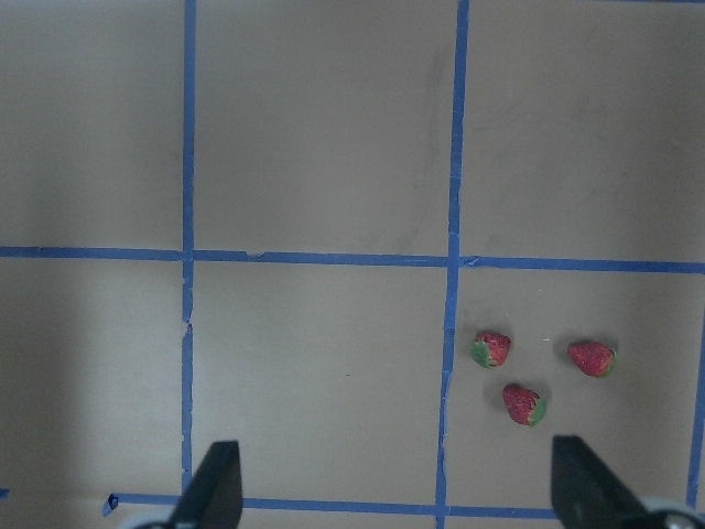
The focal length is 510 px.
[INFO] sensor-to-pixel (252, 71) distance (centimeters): 45
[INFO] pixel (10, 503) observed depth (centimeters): 51
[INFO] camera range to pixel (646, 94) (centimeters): 44
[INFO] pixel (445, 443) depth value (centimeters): 49
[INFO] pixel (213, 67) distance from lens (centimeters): 45
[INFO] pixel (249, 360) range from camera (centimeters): 48
